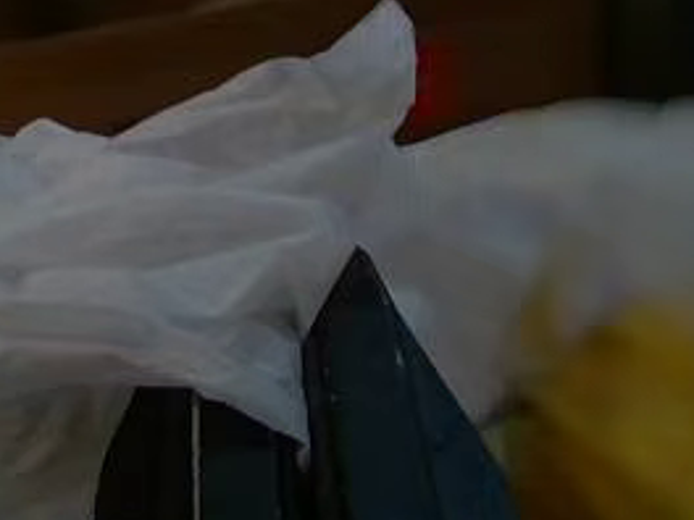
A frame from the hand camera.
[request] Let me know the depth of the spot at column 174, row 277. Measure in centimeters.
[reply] 8.4 cm
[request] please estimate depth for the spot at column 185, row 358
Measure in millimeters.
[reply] 81 mm
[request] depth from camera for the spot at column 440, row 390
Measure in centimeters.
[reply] 8.1 cm
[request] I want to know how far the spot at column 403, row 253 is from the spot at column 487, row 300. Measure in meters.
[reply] 0.014 m
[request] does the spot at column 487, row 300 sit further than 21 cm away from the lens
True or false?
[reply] false
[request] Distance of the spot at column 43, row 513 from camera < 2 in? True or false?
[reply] false
